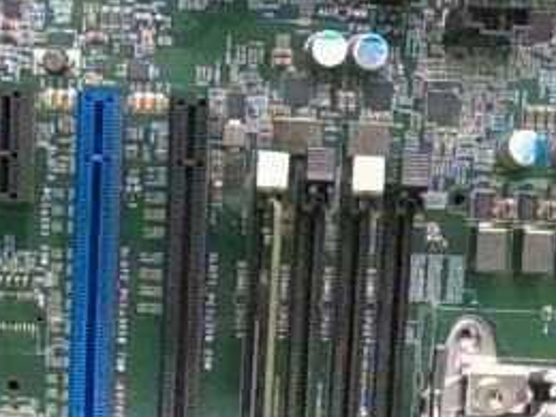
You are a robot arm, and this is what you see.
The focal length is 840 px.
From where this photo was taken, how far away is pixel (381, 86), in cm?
Estimated at 19.5cm.

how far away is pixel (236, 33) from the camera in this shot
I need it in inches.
Looks like 7.6in.

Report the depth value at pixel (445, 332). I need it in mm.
Somewhere near 201mm.

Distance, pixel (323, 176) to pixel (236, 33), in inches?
roughly 1.6in

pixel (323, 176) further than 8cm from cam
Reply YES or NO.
YES.

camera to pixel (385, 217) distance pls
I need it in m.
It's 0.196m away.

